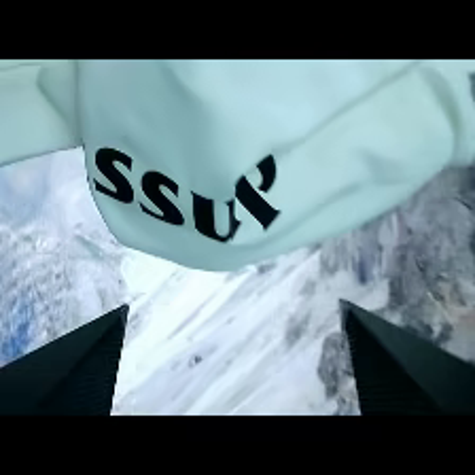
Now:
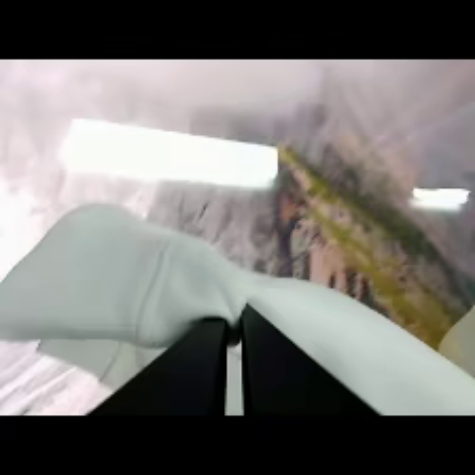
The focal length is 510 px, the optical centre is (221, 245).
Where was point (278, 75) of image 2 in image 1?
out of view
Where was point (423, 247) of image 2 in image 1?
out of view
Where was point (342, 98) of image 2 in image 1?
out of view
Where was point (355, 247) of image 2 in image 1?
out of view
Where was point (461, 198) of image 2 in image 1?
out of view
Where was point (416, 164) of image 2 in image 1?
out of view
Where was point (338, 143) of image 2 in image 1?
out of view
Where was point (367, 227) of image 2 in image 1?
out of view
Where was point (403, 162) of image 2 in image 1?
out of view
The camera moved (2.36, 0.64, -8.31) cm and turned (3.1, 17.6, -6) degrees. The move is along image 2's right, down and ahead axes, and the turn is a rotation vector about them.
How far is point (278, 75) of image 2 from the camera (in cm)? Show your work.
In image 1: out of view, so can't triangulate
Depth ~ 52.0 cm
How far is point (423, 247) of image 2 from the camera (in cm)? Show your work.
In image 1: out of view, so can't triangulate
Depth ~ 56.0 cm
